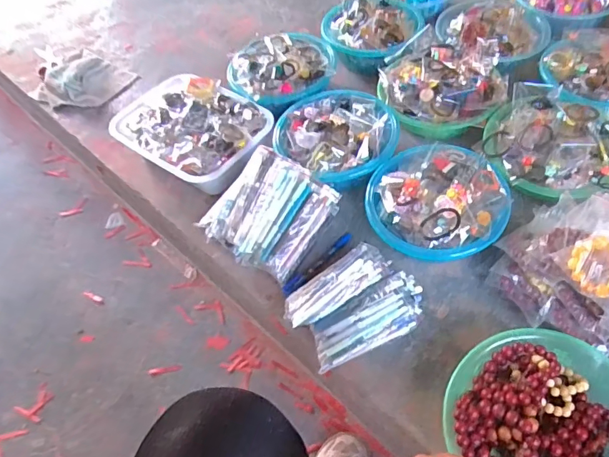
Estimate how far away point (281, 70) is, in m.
0.931
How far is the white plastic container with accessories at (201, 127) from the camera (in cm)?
90.6
